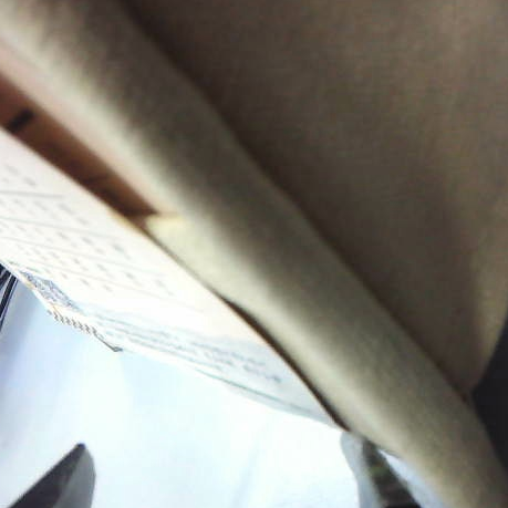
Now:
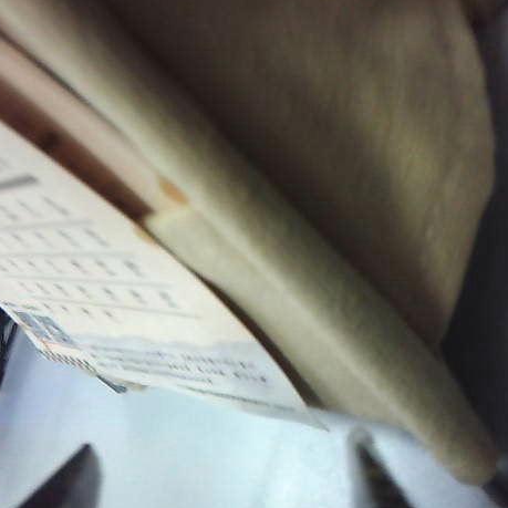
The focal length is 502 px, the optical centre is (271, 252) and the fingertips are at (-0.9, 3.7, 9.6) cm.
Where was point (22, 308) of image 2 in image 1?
[26, 269]
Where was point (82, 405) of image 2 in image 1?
[83, 370]
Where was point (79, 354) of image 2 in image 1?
[86, 320]
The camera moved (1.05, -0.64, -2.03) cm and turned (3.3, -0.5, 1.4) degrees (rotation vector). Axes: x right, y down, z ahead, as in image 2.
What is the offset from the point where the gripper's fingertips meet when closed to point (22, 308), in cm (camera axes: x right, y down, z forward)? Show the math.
Same point in image 1: (26, 269)
Lens distortion: small
Corrected for the turn = (26, 269) rotated by (-3.3, 0.5, -1.4) degrees = (31, 304)
Shift in x = 31 - 22 = 9 px, too small to triangulate
Estimated depth ≈ 16.2 cm
Right of the camera = (x - centre x) * depth / focal length = (22 - 271) * 16.2 / 502 = -8.0 cm
Down from the camera = (y - centre y) * depth / focal length = (308 - 252) * 16.2 / 502 = 1.8 cm
Offset = (right, down, depth) - fingertips = (-8.0, 1.8, 16.2) - (-0.9, 3.7, 9.6) = (-7.1, -1.9, 6.6) cm
Would the fingertips close on that exact spot? no
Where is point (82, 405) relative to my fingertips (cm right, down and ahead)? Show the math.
Same point in image 1: (83, 370)
Lens distortion: small
Corrected for the turn = (83, 370) rotated by (-3.3, 0.5, -1.4) degrees = (88, 405)
Shift in x = 88 - 82 = 6 px, too small to triangulate
Estimated depth ≈ 28.0 cm
Right of the camera = (x - centre x) * depth / focal length = (82 - 271) * 28.0 / 502 = -10.5 cm
Down from the camera = (y - centre y) * depth / focal length = (405 - 252) * 28.0 / 502 = 8.5 cm
Offset = (right, down, depth) - fingertips = (-10.5, 8.5, 28.0) - (-0.9, 3.7, 9.6) = (-9.6, 4.8, 18.4) cm
Would the fingertips close on that exact spot? no
